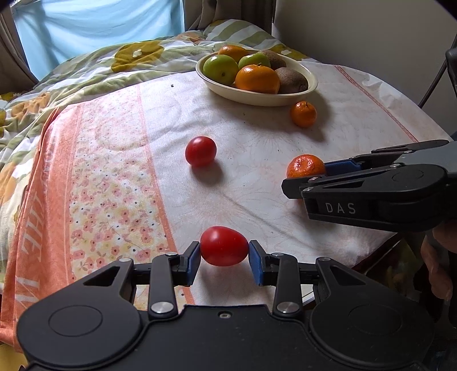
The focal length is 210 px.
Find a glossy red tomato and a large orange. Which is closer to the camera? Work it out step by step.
Glossy red tomato: pixel (224, 246), depth: about 13.8 cm
Large orange: pixel (259, 79), depth: about 24.7 cm
Compare the depths: 13.8 < 24.7
Answer: glossy red tomato
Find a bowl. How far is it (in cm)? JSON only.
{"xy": [235, 94], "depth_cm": 26.2}
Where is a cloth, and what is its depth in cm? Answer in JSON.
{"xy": [113, 189], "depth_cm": 20.7}
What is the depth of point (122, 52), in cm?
76.8
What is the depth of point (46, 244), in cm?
16.3
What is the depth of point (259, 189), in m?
0.211
